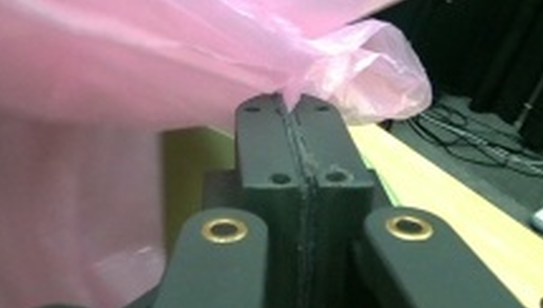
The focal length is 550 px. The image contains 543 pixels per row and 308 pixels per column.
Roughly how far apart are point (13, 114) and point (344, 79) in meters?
0.083

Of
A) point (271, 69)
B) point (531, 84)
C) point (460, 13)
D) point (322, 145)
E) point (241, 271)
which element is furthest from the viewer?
point (531, 84)

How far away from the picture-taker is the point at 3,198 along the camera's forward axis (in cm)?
15.5

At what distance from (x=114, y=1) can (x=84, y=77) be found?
0.021m

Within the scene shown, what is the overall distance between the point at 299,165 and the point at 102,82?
0.187 ft

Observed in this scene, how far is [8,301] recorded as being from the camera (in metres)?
0.170

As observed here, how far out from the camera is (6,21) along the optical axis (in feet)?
0.350

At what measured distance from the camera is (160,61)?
0.116 meters

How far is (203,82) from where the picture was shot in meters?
0.120

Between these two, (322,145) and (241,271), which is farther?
(322,145)

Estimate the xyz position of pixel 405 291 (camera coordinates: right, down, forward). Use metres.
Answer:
(0.015, 0.015, 0.063)

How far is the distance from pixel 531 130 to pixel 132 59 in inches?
90.85

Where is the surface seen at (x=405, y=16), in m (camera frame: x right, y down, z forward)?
(0.420, -0.435, 1.723)

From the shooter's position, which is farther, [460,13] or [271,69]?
[460,13]

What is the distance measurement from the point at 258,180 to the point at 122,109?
5.9 centimetres

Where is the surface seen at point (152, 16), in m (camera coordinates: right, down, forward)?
(-0.025, -0.028, 0.110)

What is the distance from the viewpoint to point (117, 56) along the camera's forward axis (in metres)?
0.115

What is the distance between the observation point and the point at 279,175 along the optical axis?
3.31 inches

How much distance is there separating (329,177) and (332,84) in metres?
0.043

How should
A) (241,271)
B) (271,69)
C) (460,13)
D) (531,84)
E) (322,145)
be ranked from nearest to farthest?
(241,271) → (322,145) → (271,69) → (460,13) → (531,84)

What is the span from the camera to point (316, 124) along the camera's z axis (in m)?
0.101

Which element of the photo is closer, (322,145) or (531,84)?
(322,145)

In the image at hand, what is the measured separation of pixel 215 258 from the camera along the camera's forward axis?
0.216 feet
